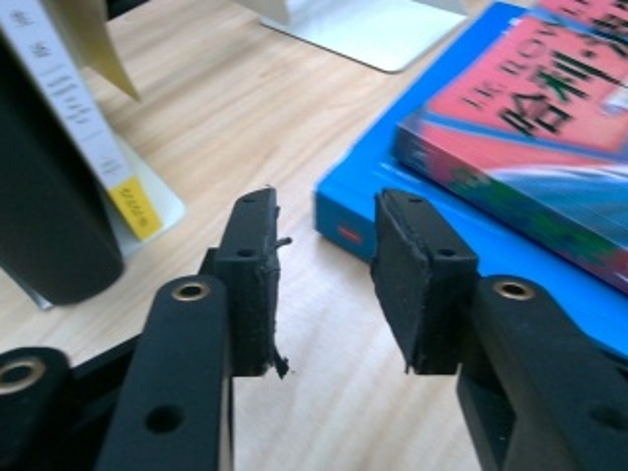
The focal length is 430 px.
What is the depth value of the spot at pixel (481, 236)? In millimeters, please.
158mm.

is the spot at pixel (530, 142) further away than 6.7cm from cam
Yes.

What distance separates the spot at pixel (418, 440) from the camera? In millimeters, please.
148mm.

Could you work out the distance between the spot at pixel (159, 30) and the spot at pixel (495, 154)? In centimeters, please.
30.7cm.

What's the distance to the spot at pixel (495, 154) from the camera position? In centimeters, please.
15.6cm.

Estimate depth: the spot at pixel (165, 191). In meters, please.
0.233m.

